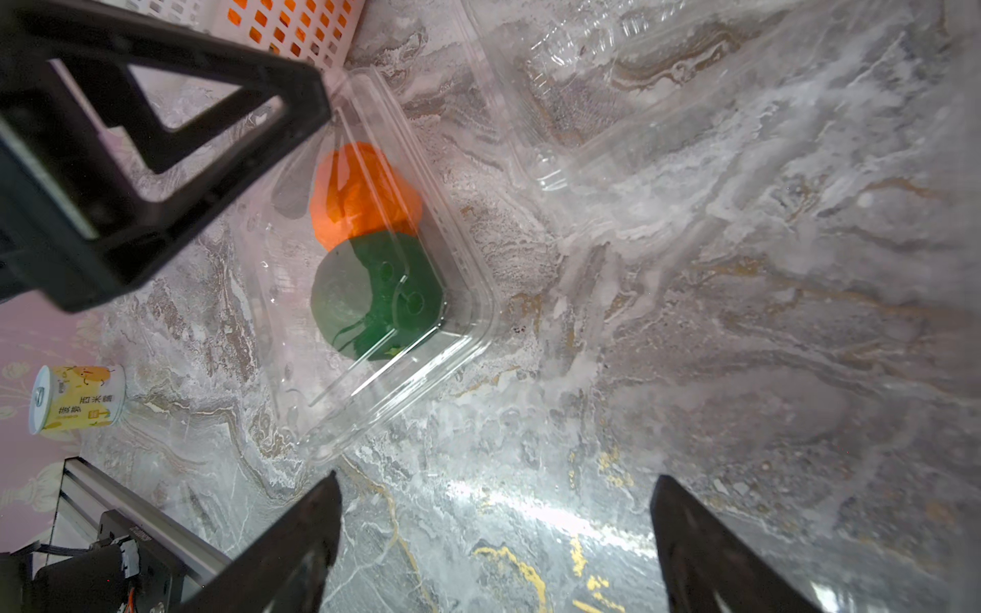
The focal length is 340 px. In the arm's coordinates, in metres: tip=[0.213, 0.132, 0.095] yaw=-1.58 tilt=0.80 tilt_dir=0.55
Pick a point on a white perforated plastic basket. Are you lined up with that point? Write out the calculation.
White perforated plastic basket: pixel (304, 30)
Spot straight below the gripper: (576, 442)
Offset right in the image ~ -0.177 m
Offset up in the image ~ 0.260 m
Image right, in the arm's axes = (cos(yaw), sin(yaw)) = (cos(-1.58), sin(-1.58)) = (-0.009, -1.000)
Image up, in the arm's axes = (-sin(yaw), cos(yaw)) = (1.000, -0.009)
Move = offset right * image right + offset up * image up = -0.177 * (-0.009, -1.000) + 0.260 * (1.000, -0.009) = (0.262, 0.175) m
New position = tip + move = (0.213, 0.132) + (0.262, 0.175) = (0.475, 0.307) m
Distance to move = sqrt(0.262**2 + 0.175**2) = 0.315 m
Lined up (within 0.02 m)? 0.315 >= 0.02, so no
